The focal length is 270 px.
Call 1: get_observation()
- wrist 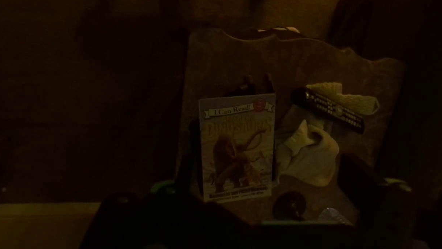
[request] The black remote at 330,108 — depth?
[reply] It's about 56.9 cm away.
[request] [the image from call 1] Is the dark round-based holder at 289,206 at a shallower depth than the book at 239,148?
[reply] no
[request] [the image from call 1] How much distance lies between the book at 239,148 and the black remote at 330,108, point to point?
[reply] They're about 21.5 cm apart.
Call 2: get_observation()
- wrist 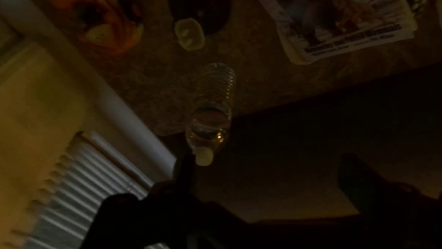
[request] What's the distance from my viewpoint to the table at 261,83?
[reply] The camera is 50.1 cm from the table at 261,83.
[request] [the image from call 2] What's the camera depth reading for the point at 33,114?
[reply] The camera is 45.0 cm from the point at 33,114.
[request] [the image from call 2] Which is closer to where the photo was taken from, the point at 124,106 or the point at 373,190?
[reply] the point at 373,190
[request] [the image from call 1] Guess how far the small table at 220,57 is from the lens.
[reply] The depth is 50.8 cm.
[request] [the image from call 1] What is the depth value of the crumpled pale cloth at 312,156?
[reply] Somewhere near 59.8 cm.
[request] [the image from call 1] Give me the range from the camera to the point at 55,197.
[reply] It's about 110.1 cm away.
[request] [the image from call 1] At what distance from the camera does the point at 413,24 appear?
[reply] The point at 413,24 sits about 68.5 cm away.
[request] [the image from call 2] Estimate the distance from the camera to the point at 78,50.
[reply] It's roughly 49.0 cm from the lens.
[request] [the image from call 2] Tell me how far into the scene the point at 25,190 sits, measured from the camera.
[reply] Depth: 41.9 cm.
